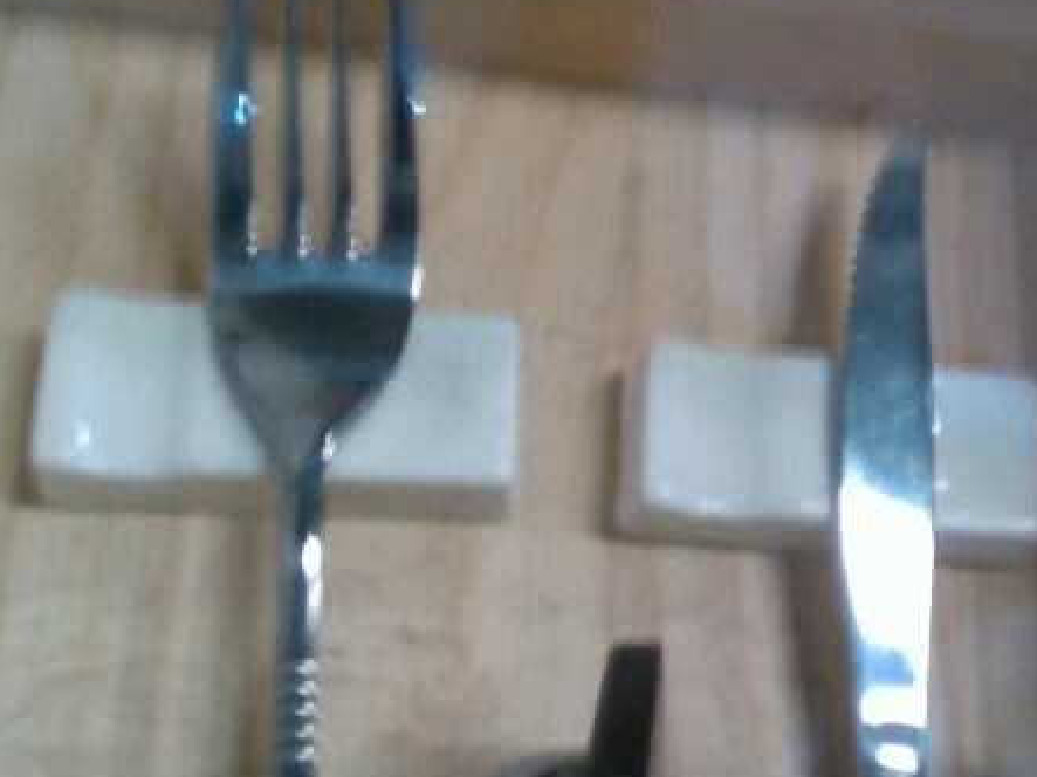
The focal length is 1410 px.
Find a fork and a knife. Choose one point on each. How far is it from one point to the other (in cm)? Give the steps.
Fork: pixel (310, 321), depth ≈ 22.4 cm
Knife: pixel (886, 462), depth ≈ 24.2 cm
Offset in the image plane ≈ 9.6 cm
Depth offset = 24.2 − 22.4 = 1.8 cm
Total distance = √(offset in the image plane² + depth offset²) = √(9.6² + 1.8²) = 9.8 cm
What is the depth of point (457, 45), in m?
0.267
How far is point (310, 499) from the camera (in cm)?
22.4
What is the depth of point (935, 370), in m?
0.254
